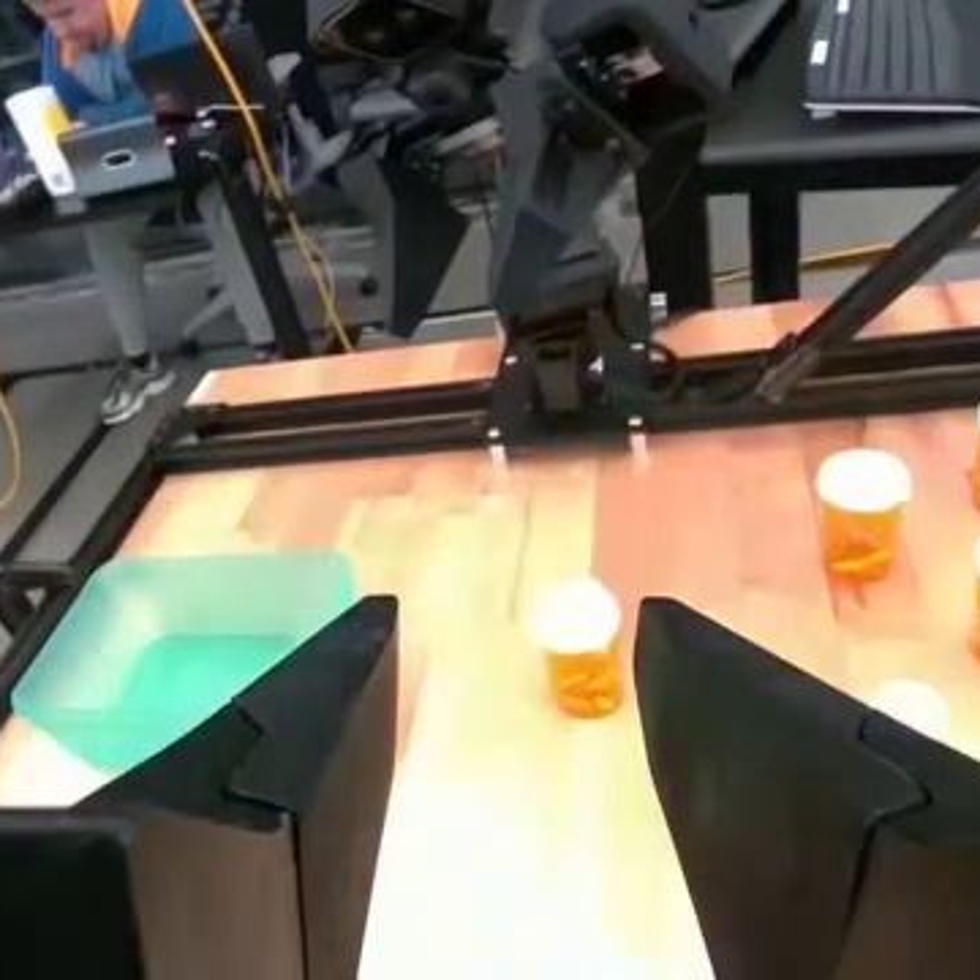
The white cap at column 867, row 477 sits 44.3 cm from the gripper's fingertips.
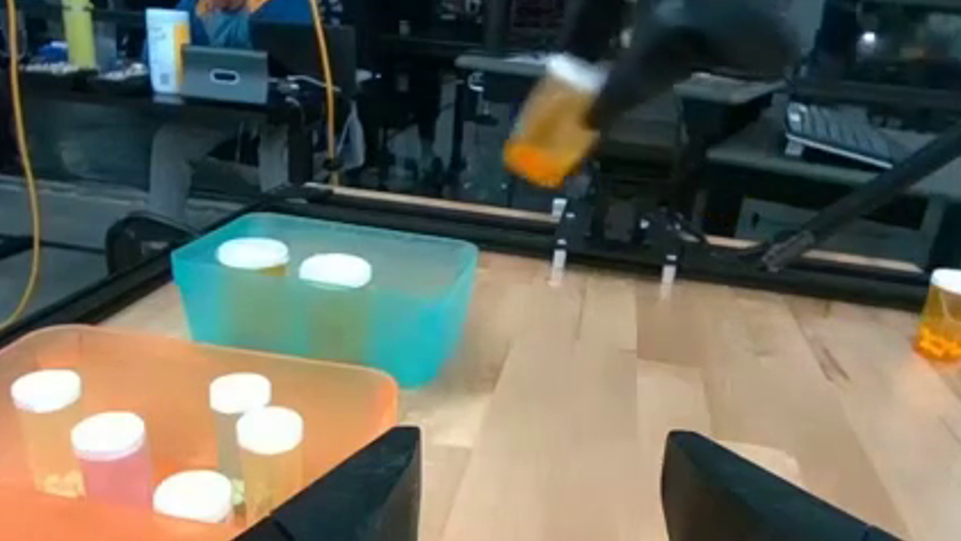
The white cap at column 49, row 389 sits 28.9 cm from the gripper's fingertips.
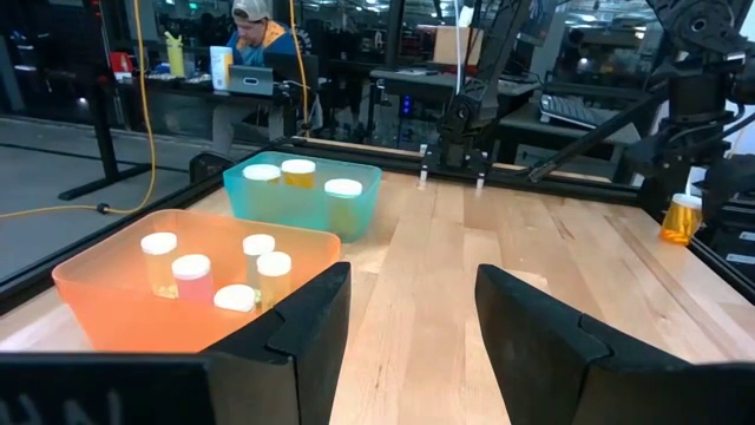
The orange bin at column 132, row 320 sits 24.6 cm from the gripper's fingertips.
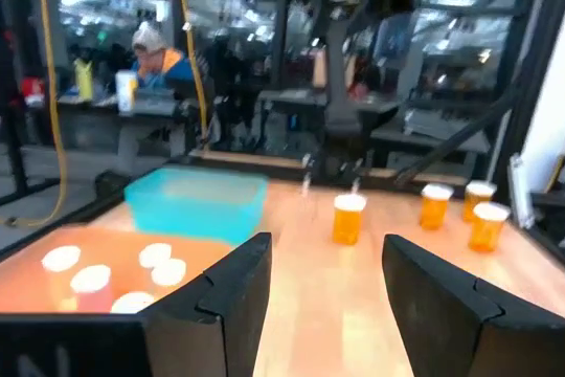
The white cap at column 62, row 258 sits 31.1 cm from the gripper's fingertips.
